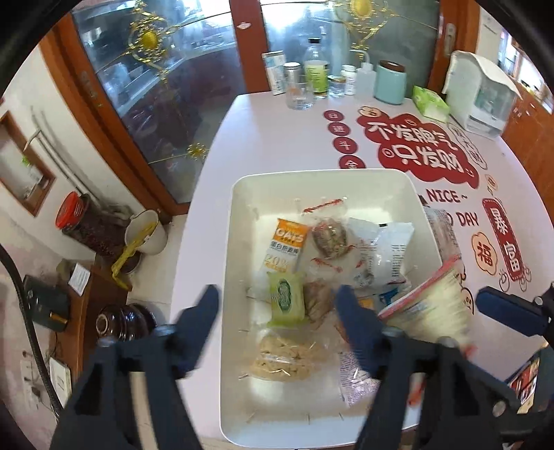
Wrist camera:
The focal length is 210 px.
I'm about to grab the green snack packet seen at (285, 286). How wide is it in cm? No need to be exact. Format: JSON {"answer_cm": 4}
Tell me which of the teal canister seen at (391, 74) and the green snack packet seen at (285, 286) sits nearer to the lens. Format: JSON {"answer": "green snack packet"}
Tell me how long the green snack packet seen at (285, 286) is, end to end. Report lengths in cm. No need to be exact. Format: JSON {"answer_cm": 6}
